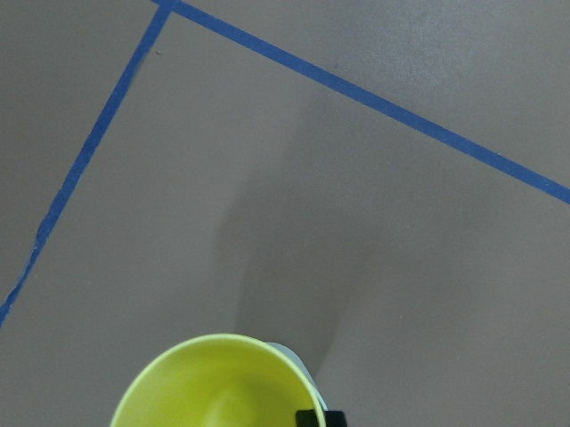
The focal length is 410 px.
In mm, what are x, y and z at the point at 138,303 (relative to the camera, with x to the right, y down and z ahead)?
(-106, 66, 297)

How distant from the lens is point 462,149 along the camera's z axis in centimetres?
30.1

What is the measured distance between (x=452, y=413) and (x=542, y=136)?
0.212 meters

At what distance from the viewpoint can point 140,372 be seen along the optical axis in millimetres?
295

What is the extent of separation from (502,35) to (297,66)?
0.508ft

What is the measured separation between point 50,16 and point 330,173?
0.788ft

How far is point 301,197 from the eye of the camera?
0.300 meters

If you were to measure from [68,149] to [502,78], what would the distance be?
0.325 metres

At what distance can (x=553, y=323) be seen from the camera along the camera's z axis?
11.68 inches

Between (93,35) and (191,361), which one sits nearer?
(191,361)

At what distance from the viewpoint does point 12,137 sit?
302mm

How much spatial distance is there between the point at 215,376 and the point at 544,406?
24.7 centimetres

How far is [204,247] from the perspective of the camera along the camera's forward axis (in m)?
0.298

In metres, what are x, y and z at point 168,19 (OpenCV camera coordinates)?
(-0.087, -0.144, 0.305)

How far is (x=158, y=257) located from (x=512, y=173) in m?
0.266

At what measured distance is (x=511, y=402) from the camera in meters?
0.294

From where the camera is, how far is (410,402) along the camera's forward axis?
294 millimetres

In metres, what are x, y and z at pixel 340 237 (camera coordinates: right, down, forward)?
(0.040, 0.019, 0.299)

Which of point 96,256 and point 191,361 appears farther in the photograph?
point 96,256

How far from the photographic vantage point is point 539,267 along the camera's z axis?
298 mm
